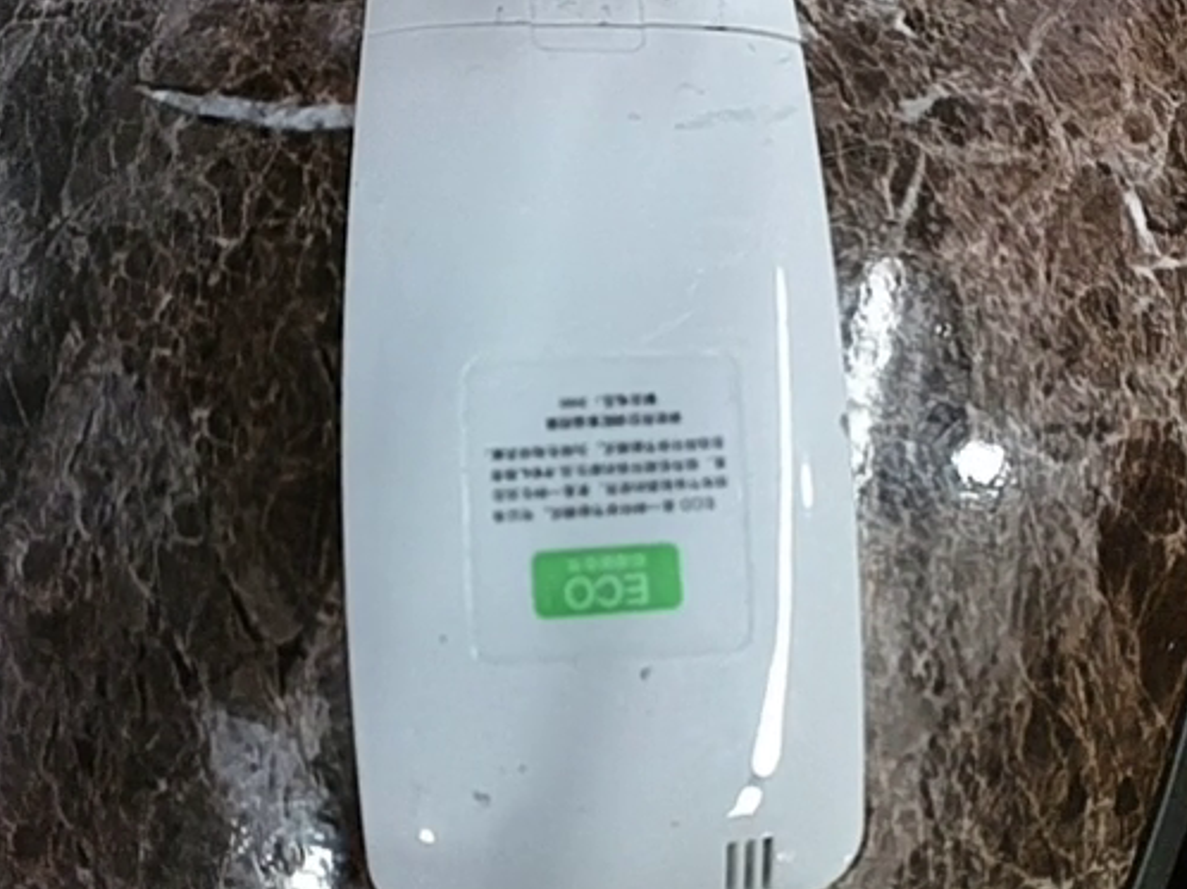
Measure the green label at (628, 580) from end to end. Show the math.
Physical size ≈ 1.5 cm
Edge pixels: (535, 586), (680, 577)
Size in the image = √((680 - 535)² + (586 - 577)²) = 145 px
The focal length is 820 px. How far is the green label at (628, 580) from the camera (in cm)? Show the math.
Distance from the camera = focal length × physical size / size in the image = 820 × 1.5 / 145 = 8.5 cm
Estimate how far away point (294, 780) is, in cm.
9.2
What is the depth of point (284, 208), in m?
0.098
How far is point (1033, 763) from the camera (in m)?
0.103
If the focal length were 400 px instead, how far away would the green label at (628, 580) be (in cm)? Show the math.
Distance from the camera = focal length × physical size / size in the image = 400 × 1.5 / 145 = 4.1 cm
